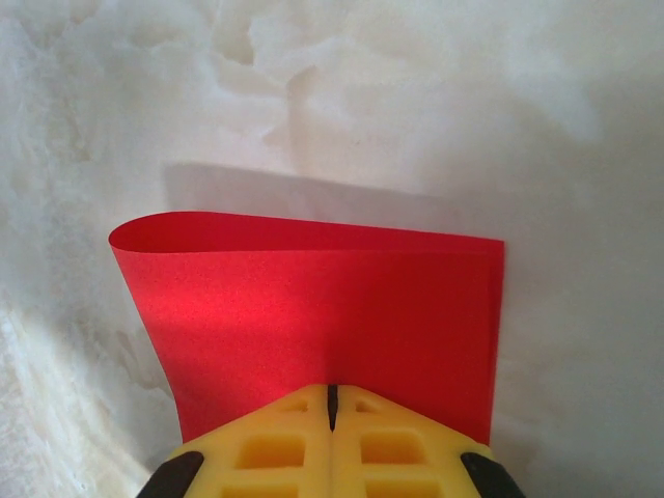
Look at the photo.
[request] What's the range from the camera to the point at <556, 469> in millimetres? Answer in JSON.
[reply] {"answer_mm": 69}
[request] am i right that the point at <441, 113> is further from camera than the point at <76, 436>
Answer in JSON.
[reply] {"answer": false}
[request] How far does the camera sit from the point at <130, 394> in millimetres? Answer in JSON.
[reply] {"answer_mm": 161}
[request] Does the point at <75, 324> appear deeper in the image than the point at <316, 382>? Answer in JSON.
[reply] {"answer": true}
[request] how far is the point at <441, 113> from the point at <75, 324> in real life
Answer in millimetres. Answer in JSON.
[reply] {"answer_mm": 181}
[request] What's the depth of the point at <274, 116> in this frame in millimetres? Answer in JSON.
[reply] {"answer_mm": 90}
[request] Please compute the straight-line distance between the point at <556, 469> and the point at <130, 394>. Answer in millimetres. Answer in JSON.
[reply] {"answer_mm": 151}
